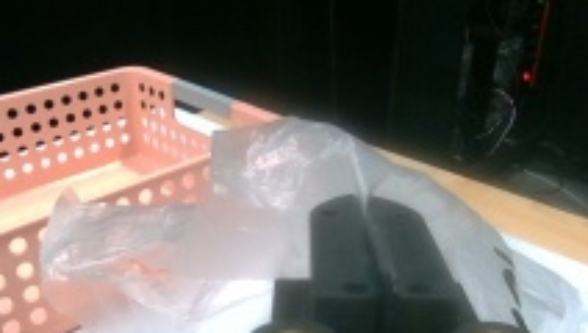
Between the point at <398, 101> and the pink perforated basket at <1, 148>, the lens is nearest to the pink perforated basket at <1, 148>.
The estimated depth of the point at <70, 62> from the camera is 1.23 metres.
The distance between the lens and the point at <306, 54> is 1.60 metres.
